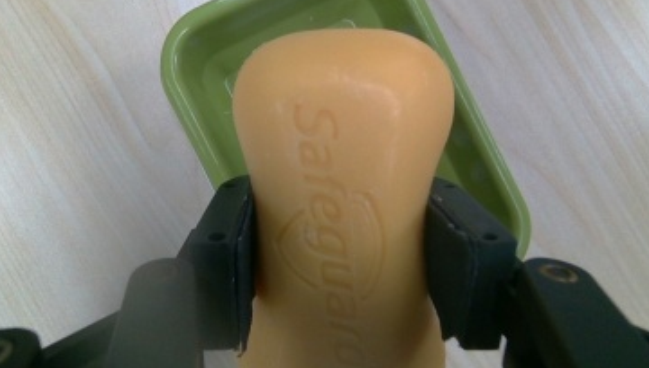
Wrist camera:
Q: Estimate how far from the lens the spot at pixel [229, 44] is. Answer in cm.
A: 14.5 centimeters
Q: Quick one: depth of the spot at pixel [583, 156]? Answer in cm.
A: 17.8 centimeters
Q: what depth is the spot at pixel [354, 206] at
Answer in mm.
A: 71 millimeters
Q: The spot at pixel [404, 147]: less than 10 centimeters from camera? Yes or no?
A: Yes
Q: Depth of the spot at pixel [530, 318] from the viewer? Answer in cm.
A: 6.3 centimeters
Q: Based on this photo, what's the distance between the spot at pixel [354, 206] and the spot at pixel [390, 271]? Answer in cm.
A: 1.5 centimeters
